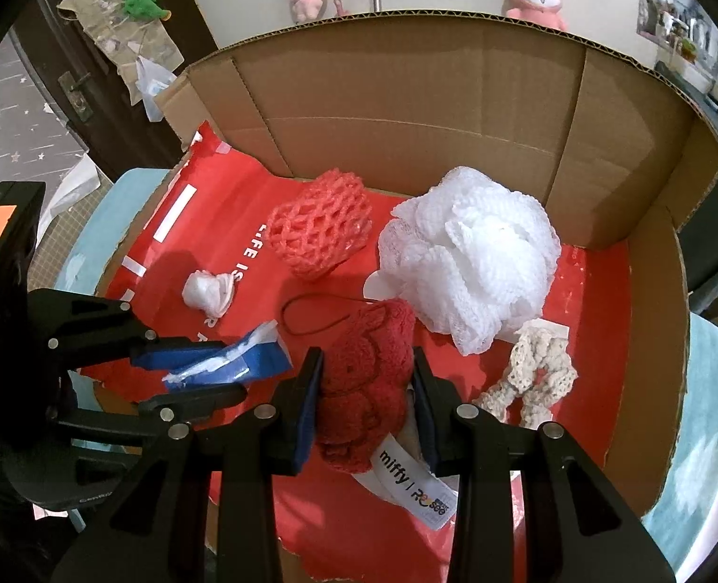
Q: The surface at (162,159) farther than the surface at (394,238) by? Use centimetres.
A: 84.8 cm
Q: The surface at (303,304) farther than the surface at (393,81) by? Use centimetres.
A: 6.4 cm
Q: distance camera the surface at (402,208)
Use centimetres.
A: 15.8 cm
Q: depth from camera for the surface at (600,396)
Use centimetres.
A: 11.1 cm
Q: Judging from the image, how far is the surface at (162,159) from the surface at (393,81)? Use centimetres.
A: 136.0 cm
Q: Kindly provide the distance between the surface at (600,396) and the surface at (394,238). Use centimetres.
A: 15.1 cm
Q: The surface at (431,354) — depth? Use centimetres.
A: 16.1 cm
